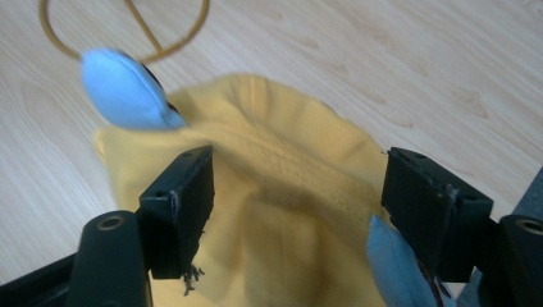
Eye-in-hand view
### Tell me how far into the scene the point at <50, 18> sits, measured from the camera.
26.4 centimeters

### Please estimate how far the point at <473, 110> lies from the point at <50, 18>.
41.6 centimeters

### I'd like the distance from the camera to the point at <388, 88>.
26.8 centimeters

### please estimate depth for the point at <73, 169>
22.0 centimeters

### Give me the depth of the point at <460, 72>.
28.1 centimeters

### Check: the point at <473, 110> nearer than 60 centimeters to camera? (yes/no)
yes

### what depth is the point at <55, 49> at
25.4 centimeters

